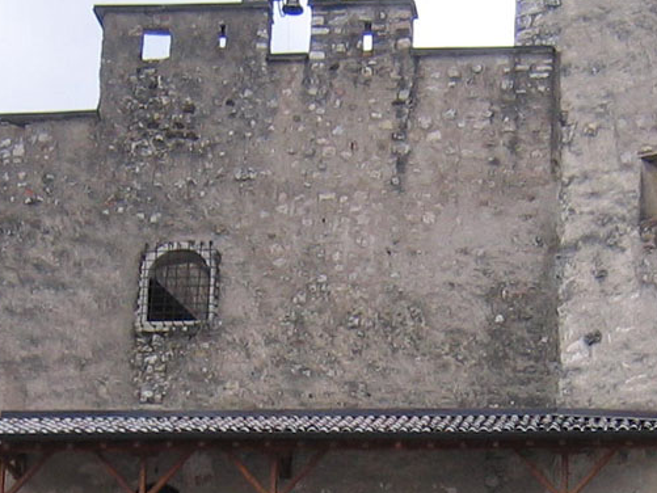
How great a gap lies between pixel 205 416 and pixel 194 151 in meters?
4.29

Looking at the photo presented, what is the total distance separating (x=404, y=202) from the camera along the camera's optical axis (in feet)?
101

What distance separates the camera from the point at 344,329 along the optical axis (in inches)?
1198

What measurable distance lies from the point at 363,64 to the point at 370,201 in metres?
2.04

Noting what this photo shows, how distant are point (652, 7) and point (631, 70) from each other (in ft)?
2.89

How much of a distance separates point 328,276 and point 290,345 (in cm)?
110

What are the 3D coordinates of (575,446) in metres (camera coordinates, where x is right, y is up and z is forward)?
(3.03, -2.46, 27.28)

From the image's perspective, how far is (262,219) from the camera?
31.1 metres

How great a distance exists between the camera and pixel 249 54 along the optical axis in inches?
1255

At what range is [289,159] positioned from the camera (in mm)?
31303

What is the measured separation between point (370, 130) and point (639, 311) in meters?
4.96

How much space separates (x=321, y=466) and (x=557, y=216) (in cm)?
469

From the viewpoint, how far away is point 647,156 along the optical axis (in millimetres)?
29083

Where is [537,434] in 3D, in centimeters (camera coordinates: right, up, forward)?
(253, -229, 2691)

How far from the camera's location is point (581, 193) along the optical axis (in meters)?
29.7

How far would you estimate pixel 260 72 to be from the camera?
3177 cm

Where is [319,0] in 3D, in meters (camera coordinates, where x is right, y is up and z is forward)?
(-0.13, 3.54, 31.89)

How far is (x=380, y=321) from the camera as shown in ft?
99.5
